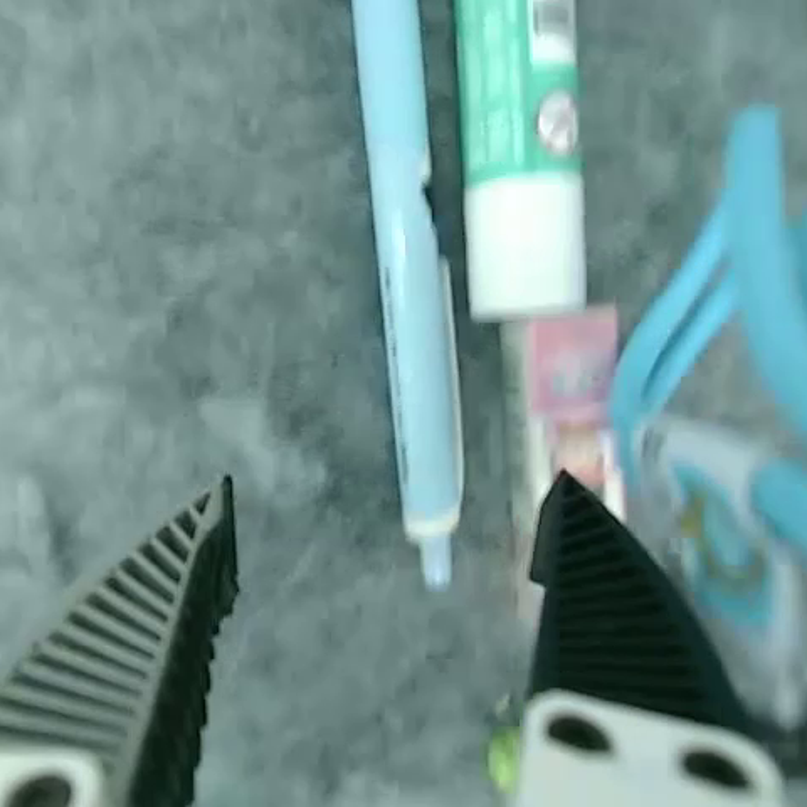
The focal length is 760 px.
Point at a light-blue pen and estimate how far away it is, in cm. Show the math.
Location: (411, 303)
Endpoints: (379, 296), (450, 289)
Size in pixels = √((450 - 379)² + (296 - 289)²) = 71 px
Actual size ≈ 1.3 cm
Distance = focal length × actual size / size in pixels = 760 × 1.3 / 71 = 13.9 cm
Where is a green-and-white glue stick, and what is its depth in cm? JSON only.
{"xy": [520, 152], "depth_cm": 12.5}
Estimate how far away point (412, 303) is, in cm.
13.3
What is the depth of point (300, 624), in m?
0.141
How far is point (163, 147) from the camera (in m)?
0.132
